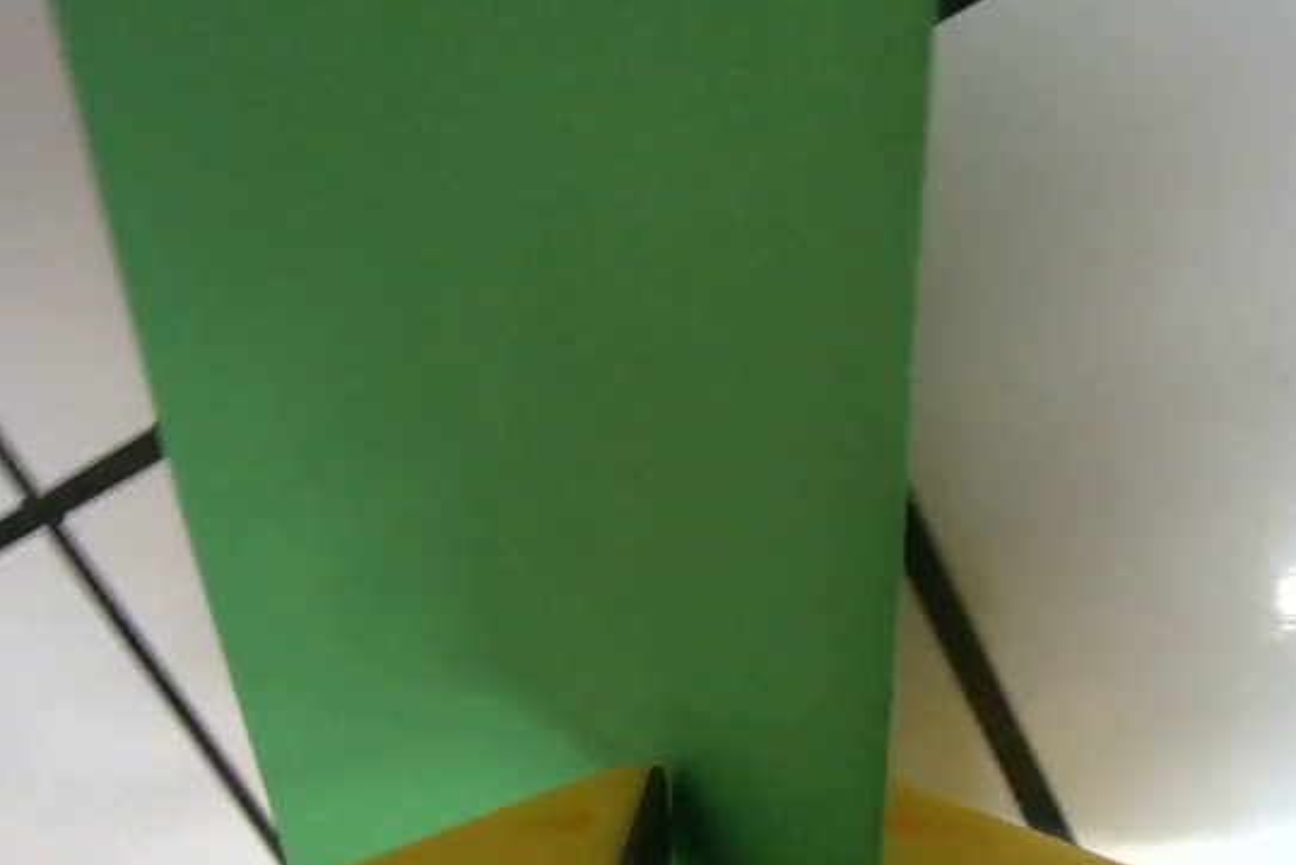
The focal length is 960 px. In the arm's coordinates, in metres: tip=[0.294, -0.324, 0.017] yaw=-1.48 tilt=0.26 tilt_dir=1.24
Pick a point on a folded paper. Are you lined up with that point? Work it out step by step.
Folded paper: at (511, 292)
Going straight down, the gripper lands at: (739, 812)
Gap right in the image ≈ -0.021 m
Gap up in the image ≈ 0.050 m
Image right, in the arm's axes = (cos(yaw), sin(yaw)) = (cos(-1.48), sin(-1.48)) = (0.091, -0.996)
Image up, in the arm's axes = (-sin(yaw), cos(yaw)) = (0.996, 0.091)
Move = gap right · image right + gap up · image up = -0.021 · (0.091, -0.996) + 0.050 · (0.996, 0.091) = (0.048, 0.025) m
New position = tip + move = (0.294, -0.324) + (0.048, 0.025) = (0.342, -0.299) m
Distance to move = √(0.048² + 0.025²) = 0.054 m
Lined up (within 0.02 m)? 0.054 ≥ 0.02, so no
